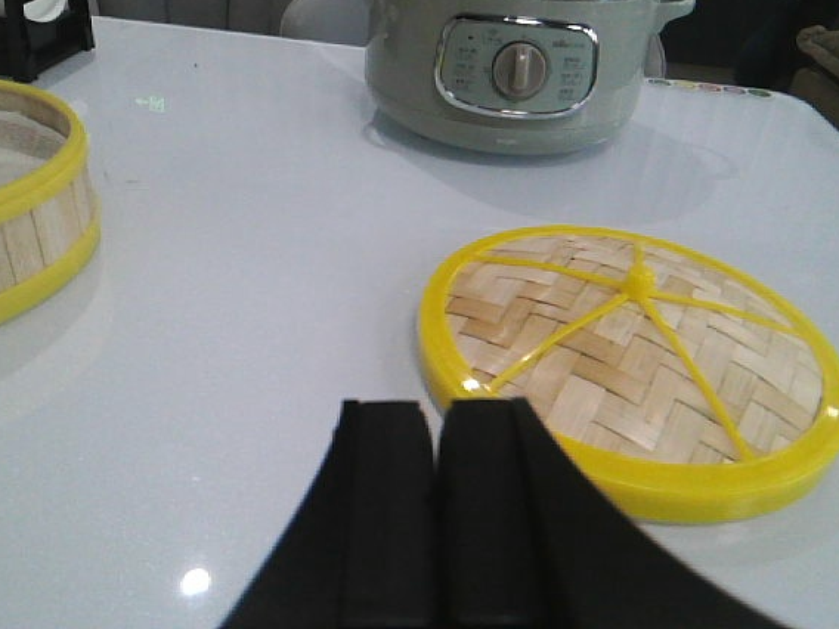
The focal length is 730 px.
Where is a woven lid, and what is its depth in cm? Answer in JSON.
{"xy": [693, 393], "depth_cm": 33.1}
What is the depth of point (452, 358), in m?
0.35
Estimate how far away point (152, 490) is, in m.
0.30
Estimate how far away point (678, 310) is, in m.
0.37
